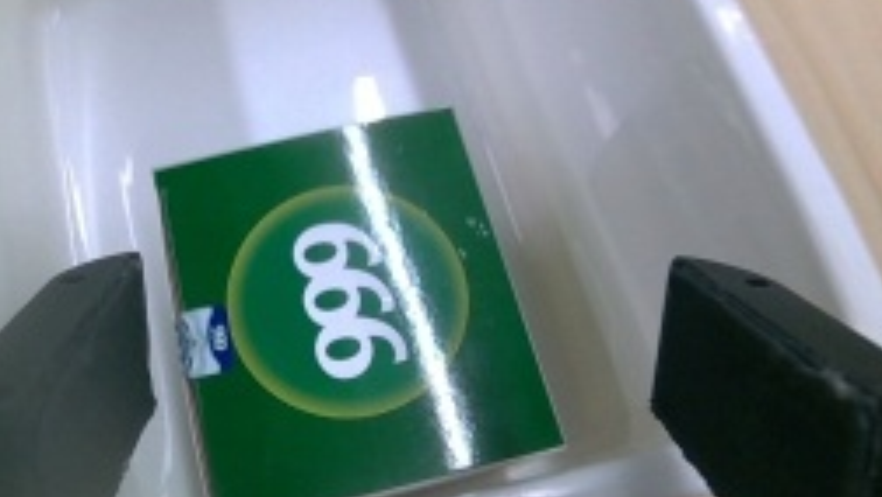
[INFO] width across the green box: 7.5 centimeters
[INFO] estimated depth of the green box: 16.7 centimeters
